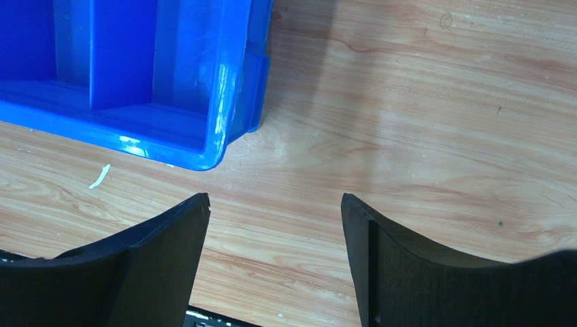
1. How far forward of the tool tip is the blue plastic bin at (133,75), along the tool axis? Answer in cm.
About 8.8 cm
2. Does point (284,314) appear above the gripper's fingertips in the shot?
No
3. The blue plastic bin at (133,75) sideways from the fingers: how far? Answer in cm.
Left: 9.7 cm
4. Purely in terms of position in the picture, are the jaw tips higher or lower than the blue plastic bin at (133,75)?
Lower
